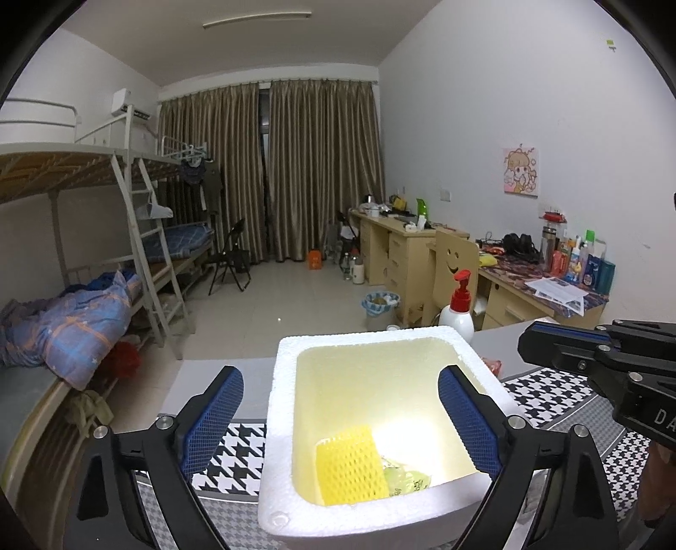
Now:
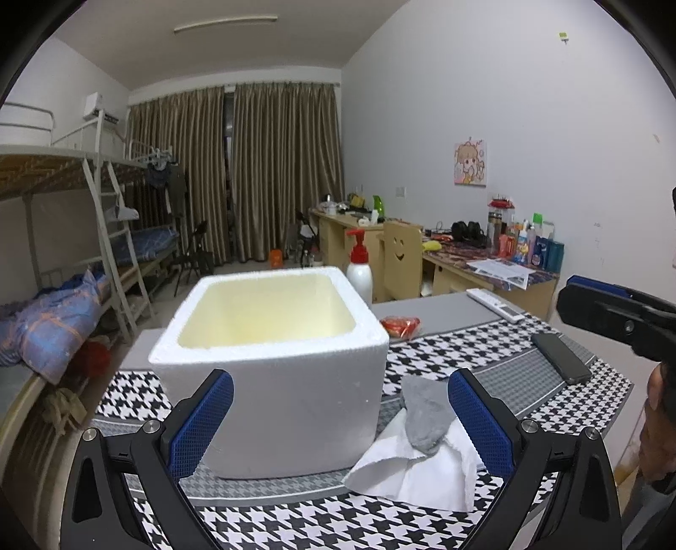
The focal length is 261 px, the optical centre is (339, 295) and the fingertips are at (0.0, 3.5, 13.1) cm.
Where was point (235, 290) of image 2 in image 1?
[329, 359]
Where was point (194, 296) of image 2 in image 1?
[286, 376]
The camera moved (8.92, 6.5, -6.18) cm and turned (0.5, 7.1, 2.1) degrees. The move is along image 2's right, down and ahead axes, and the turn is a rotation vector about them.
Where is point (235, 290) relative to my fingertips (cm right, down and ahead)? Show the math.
Match in image 1: (329, 359)
Lens distortion: small
Without the rotation = (329, 359) rotated by (-0.5, -7.1, -2.1) degrees = (299, 363)
Shift in y = 363 − 290 = 73 px
Pixels from centre = 363 − 295 = 68 px
Depth = (focal length × move down − pixels from centre × move ahead) ÷ shift = (261 × 6.5 − 68 × (-6.18)) ÷ 73 = (1696.5 − (-420.24)) ÷ 73 = 2116.74 ÷ 73 = 29.0 cm
Right of the camera ≈ -12.3 cm
Down from the camera ≈ -0.6 cm
From the fingertips = (right, down, depth) − fingertips = (-12.3, -0.6, 29.0) − (0.0, 3.5, 13.1) = (-12.3, -4.1, 15.9) cm
Would closing now pinch that exact spot? no
